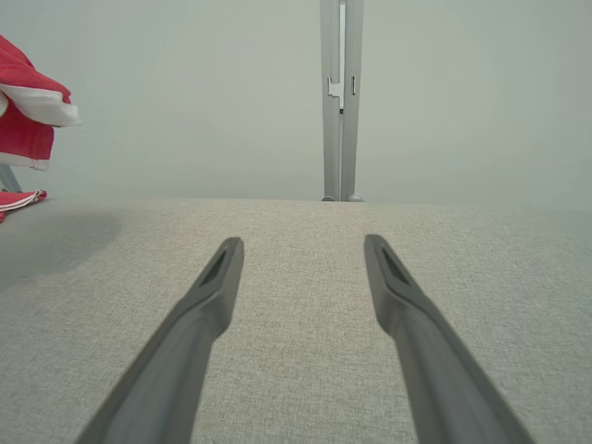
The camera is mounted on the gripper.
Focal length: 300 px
- the spot at pixel column 360, row 185 depth beyond the spot at pixel column 54, row 309: 45.7 cm.
- estimated depth of the spot at pixel column 283, row 305: 25.7 cm.
- the spot at pixel column 84, row 126 observed depth: 77.0 cm.
- measured distance the spot at pixel column 283, row 305 to the spot at pixel column 84, row 126: 80.5 cm.
- depth reading for the spot at pixel column 543, row 20: 50.2 cm.
- distance camera to the spot at pixel column 479, row 116: 59.9 cm.
